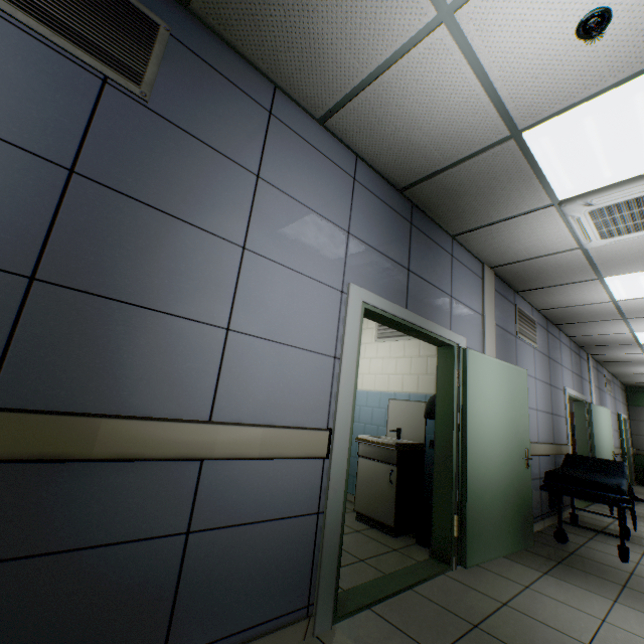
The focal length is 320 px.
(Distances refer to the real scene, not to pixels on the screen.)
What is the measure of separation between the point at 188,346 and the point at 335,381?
1.03 metres

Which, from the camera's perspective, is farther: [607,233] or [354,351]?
[607,233]

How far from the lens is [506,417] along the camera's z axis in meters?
3.71

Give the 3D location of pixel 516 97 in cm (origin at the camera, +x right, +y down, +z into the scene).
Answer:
(122, -141, 202)

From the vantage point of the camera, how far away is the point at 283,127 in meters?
2.17

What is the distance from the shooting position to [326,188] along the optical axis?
93.8 inches

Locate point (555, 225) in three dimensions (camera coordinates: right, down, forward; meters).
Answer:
(2.34, -0.96, 3.22)

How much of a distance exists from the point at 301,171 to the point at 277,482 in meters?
2.00

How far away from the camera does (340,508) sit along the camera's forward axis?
6.87ft

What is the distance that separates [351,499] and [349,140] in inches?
179

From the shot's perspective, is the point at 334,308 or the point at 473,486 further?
the point at 473,486

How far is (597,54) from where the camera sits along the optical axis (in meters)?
1.75

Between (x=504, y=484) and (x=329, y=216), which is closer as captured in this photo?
(x=329, y=216)

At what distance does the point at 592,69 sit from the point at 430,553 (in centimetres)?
389

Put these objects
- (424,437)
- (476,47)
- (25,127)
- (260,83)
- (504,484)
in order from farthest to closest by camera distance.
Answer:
(424,437) > (504,484) > (260,83) > (476,47) > (25,127)

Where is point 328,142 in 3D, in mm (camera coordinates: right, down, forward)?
(50, -1369, 2455)

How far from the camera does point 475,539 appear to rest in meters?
3.04

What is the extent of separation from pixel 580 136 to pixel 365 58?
1586 mm

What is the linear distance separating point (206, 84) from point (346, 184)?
1.14m

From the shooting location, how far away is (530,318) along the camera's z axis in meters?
5.26

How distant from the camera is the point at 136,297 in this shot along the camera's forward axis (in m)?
1.47

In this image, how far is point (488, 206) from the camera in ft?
10.0

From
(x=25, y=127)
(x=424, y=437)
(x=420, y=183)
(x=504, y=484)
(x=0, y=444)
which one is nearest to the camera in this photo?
(x=0, y=444)
